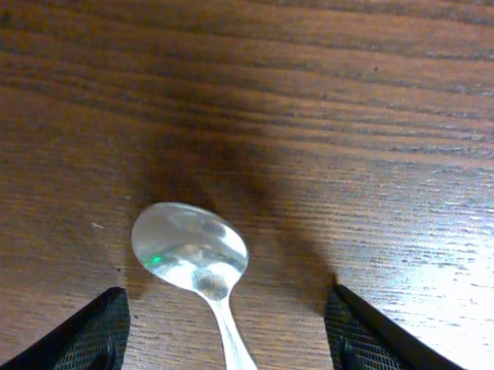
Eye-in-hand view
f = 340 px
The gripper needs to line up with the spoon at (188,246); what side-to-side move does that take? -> Left by 10 mm.
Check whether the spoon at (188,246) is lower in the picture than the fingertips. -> No.
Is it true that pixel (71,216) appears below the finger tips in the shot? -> No.
